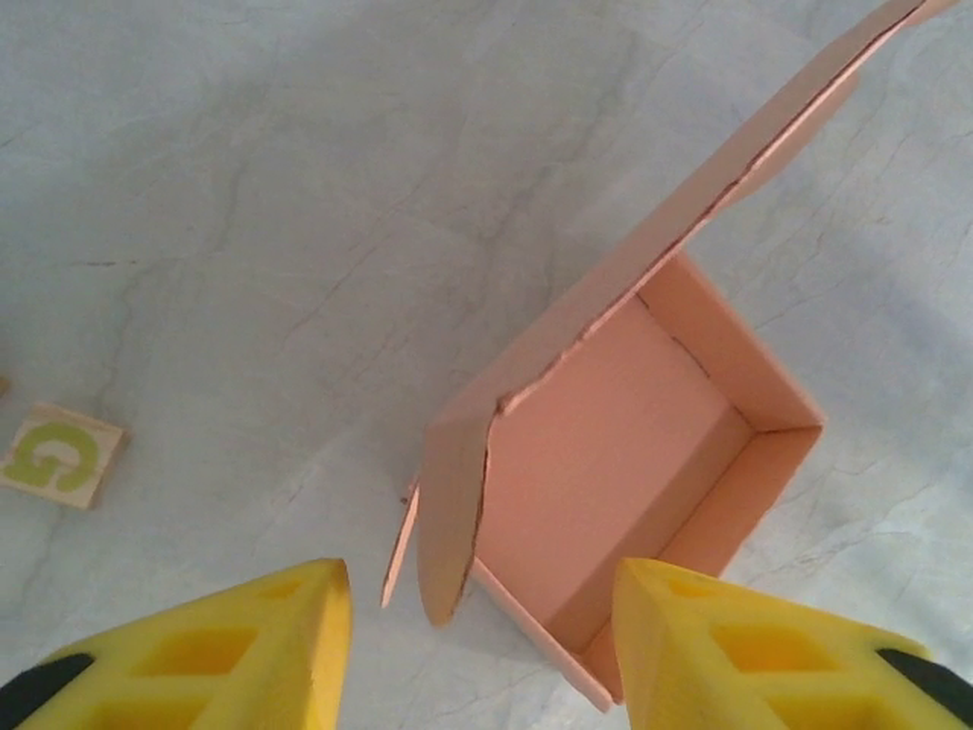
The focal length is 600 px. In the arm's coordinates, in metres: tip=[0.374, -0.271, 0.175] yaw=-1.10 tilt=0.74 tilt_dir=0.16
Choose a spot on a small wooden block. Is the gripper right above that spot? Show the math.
Small wooden block: pixel (58, 453)
Where the gripper would land: (377, 546)
Error right in the picture: about -0.110 m
Error up in the picture: about 0.033 m
Picture right, in the arm's axes = (cos(yaw), sin(yaw)) = (cos(-1.10), sin(-1.10)) = (0.454, -0.891)
Picture up, in the arm's axes = (-sin(yaw), cos(yaw)) = (0.891, 0.454)
Move = error right * picture right + error up * picture up = -0.110 * (0.454, -0.891) + 0.033 * (0.891, 0.454) = (-0.021, 0.113) m
Goal = tip + move = (0.374, -0.271) + (-0.021, 0.113) = (0.353, -0.158) m
Length of the move = sqrt((-0.021)^2 + 0.113^2) = 0.115 m
Lined up (within 0.02 m)? 0.115 >= 0.02, so no
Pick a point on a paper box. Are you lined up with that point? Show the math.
Paper box: pixel (624, 457)
Where the gripper would land: (377, 546)
Error right in the picture: about 0.108 m
Error up in the picture: about 0.037 m
Picture right, in the arm's axes = (cos(yaw), sin(yaw)) = (cos(-1.10), sin(-1.10)) = (0.454, -0.891)
Picture up, in the arm's axes = (-sin(yaw), cos(yaw)) = (0.891, 0.454)
Move = error right * picture right + error up * picture up = 0.108 * (0.454, -0.891) + 0.037 * (0.891, 0.454) = (0.082, -0.079) m
Goal = tip + move = (0.374, -0.271) + (0.082, -0.079) = (0.456, -0.350) m
Length of the move = sqrt(0.082^2 + (-0.079)^2) = 0.114 m
Lined up (within 0.02 m)? 0.114 >= 0.02, so no
